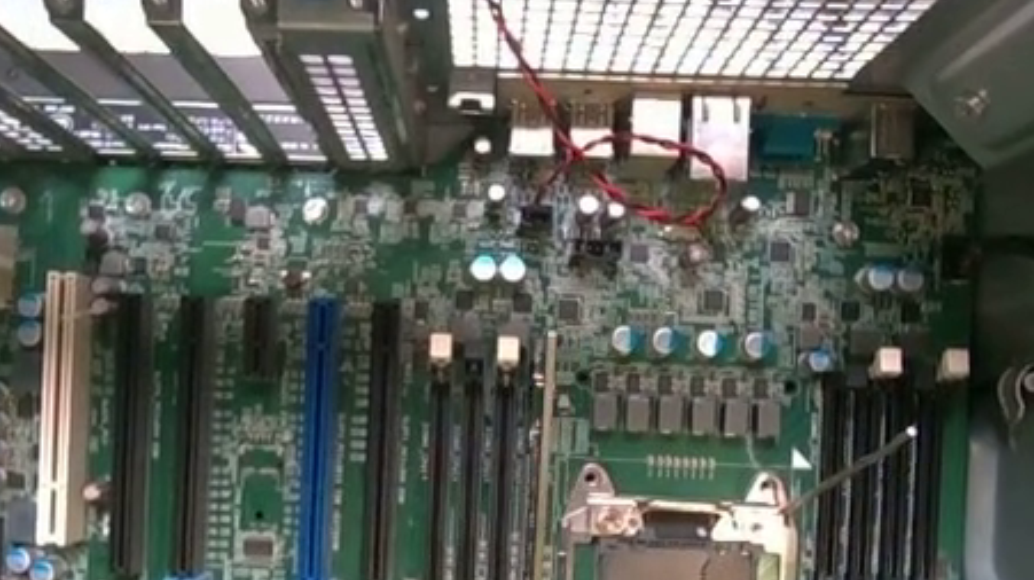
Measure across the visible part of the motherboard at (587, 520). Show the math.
Real size ≈ 30.8 cm
Opposite edges: (6, 558), (960, 497)
Apparent size = √((960 − 6)² + (558 − 497)²) = 956 px
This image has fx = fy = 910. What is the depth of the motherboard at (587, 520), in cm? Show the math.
Distance from the camera = focal length × real size ÷ apparent size = 910 × 30.8 ÷ 956 = 29.3 cm
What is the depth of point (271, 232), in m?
0.296
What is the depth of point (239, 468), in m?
0.296
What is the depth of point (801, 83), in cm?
25.4
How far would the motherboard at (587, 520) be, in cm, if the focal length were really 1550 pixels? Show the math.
Distance from the camera = focal length × real size ÷ apparent size = 1550 × 30.8 ÷ 956 = 49.9 cm
